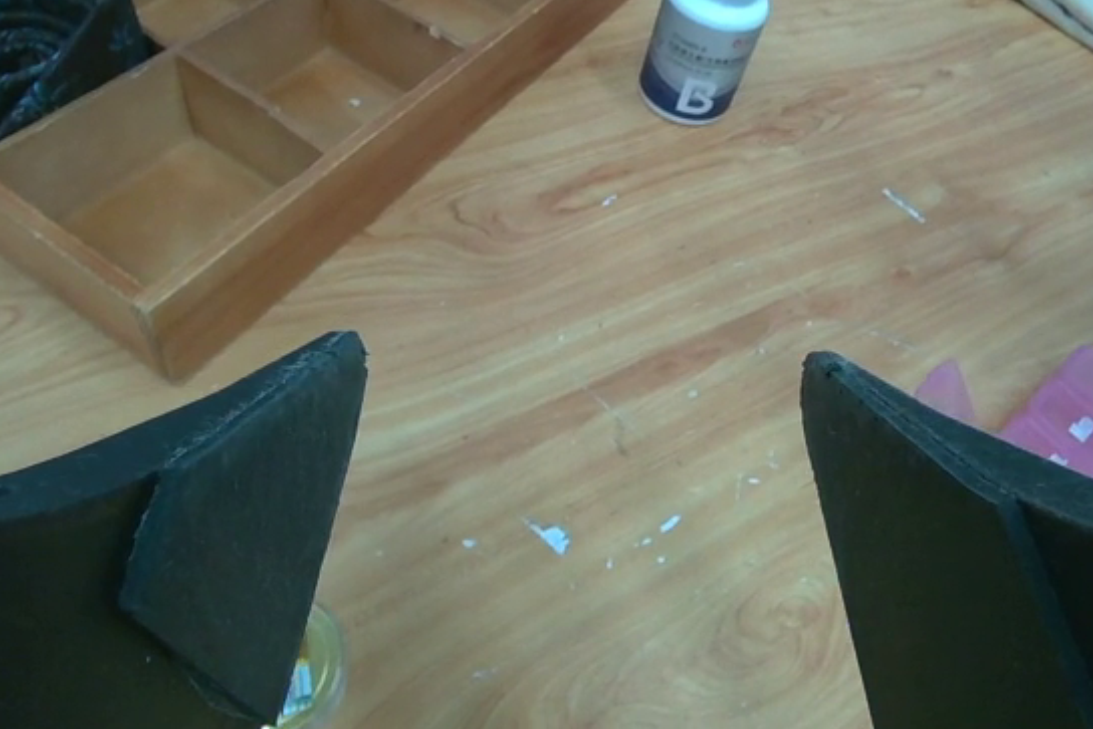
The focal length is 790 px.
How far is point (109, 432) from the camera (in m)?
0.261
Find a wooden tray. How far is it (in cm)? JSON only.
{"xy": [177, 197], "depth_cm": 31.7}
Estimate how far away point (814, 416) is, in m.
0.140
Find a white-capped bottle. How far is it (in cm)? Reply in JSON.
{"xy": [714, 15], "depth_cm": 35.8}
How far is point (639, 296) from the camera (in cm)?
33.6
